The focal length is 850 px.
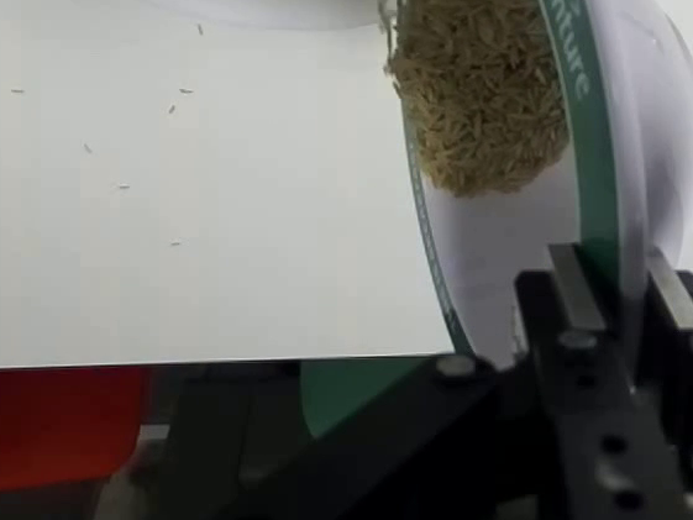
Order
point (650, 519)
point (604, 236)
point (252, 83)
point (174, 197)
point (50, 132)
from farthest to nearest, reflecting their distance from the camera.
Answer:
1. point (174, 197)
2. point (50, 132)
3. point (252, 83)
4. point (604, 236)
5. point (650, 519)

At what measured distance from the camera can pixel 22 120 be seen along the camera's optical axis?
0.561 m

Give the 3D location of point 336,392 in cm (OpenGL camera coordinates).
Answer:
(-0.7, -12.7, -83.4)

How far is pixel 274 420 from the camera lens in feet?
6.308

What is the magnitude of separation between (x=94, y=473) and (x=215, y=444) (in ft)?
3.383

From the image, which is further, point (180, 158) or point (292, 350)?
point (292, 350)

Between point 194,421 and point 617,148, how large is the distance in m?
1.916

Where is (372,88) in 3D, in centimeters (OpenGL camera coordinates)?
(1.7, 10.4, -50.7)

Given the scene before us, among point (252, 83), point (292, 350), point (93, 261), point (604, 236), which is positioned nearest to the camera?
point (604, 236)

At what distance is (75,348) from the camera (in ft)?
2.565

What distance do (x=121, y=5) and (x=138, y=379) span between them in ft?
1.707

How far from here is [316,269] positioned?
0.658 metres

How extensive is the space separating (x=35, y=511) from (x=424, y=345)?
2.769m

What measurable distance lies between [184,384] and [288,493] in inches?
78.33

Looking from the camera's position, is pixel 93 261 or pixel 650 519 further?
pixel 93 261

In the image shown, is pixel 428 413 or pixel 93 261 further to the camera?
pixel 93 261

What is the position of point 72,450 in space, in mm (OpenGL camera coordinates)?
(-277, -193, -921)

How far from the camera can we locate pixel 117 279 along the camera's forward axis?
27.24 inches

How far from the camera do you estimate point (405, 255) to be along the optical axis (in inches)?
24.90

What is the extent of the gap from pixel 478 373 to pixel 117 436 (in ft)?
2.771

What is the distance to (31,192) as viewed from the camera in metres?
0.616

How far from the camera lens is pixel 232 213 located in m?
0.614

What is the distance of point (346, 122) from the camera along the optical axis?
20.93 inches
